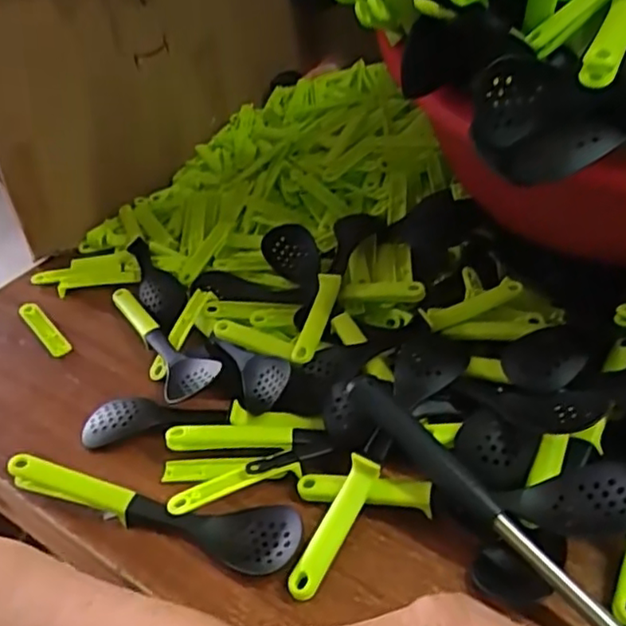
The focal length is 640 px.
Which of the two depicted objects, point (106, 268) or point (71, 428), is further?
point (106, 268)

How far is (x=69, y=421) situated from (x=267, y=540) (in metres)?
0.174

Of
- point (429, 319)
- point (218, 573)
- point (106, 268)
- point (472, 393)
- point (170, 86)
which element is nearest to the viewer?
point (218, 573)

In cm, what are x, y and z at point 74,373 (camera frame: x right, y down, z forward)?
(-17.7, 4.5, 47.1)

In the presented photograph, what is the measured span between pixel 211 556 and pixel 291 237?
248 millimetres

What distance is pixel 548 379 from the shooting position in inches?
14.07

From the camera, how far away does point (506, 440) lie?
1.125ft

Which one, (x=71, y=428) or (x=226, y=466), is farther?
(x=71, y=428)

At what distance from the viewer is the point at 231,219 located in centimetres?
54.8

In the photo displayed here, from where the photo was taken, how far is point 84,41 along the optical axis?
1.973 feet

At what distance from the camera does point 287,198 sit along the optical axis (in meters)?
0.554

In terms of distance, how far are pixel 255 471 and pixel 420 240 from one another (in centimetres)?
23.5

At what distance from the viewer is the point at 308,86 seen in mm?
672

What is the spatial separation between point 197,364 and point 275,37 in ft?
1.598

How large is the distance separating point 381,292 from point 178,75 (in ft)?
1.360

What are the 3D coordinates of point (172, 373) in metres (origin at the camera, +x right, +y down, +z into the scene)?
(-0.096, 0.041, 0.435)

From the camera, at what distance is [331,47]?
2.845 ft

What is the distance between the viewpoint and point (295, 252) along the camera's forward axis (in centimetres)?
49.7

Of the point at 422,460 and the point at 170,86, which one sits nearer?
the point at 422,460

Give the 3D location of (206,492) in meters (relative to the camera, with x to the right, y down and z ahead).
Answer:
(-0.059, 0.100, 0.355)

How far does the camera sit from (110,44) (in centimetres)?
61.0

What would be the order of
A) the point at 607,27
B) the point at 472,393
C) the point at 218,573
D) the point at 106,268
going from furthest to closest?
the point at 106,268 → the point at 472,393 → the point at 218,573 → the point at 607,27

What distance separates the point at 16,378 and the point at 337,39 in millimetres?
615
